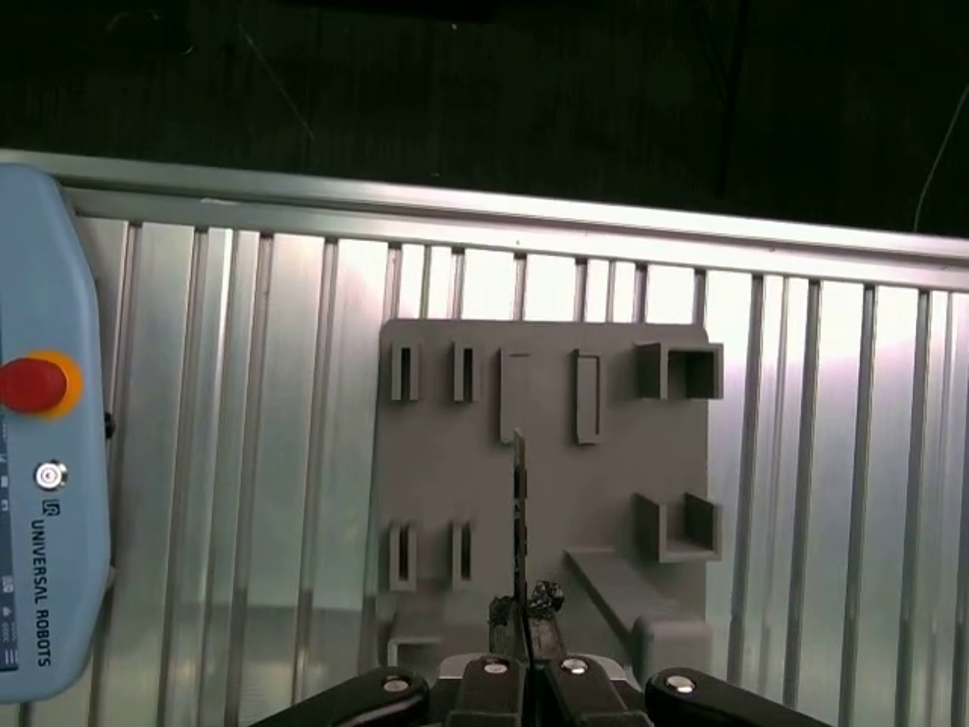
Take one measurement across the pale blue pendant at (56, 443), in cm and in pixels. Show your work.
True size: about 28.0 cm
Edges: (56, 184), (56, 694)
Size in pixels = 694 - 184 = 510 px
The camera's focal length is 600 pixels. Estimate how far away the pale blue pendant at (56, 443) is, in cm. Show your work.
Distance = focal length * true size / size in pixels = 600 * 28.0 / 510 = 32.9 cm
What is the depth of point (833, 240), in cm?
39.3
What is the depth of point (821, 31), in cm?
121.1
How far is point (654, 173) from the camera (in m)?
1.170
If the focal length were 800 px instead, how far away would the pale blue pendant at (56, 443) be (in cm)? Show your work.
Distance = focal length * true size / size in pixels = 800 * 28.0 / 510 = 43.9 cm
